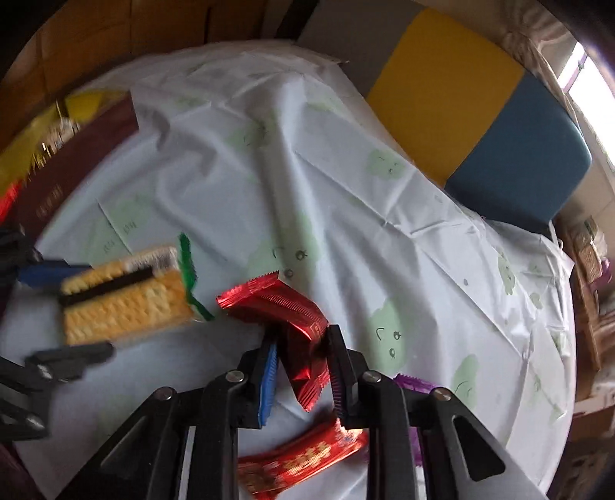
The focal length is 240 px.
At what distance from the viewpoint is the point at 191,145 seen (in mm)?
182

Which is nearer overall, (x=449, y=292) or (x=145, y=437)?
(x=145, y=437)

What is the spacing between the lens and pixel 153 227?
0.144 meters

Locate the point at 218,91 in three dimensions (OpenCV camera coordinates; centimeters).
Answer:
(-11.2, -23.8, 23.6)

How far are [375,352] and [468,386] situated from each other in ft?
0.350

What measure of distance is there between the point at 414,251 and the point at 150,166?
25.0 centimetres

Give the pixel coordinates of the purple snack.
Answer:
(413, 385)

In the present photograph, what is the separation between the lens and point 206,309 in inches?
5.22

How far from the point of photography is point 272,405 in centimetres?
11.8

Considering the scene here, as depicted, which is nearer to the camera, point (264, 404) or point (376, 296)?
point (264, 404)

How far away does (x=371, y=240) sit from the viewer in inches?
7.21

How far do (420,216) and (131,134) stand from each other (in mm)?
325

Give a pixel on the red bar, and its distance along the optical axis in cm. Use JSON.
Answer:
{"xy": [304, 458], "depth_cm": 9.6}

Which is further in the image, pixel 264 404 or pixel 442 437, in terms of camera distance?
pixel 264 404

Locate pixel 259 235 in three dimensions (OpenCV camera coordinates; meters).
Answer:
(-0.030, -0.024, 0.162)

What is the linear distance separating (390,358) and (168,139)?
0.903 ft

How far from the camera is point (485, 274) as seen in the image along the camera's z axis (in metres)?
0.208

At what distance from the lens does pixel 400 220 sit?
0.666 ft

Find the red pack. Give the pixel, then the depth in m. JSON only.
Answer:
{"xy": [285, 308], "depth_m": 0.115}

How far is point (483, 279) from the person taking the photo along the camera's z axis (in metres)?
0.204
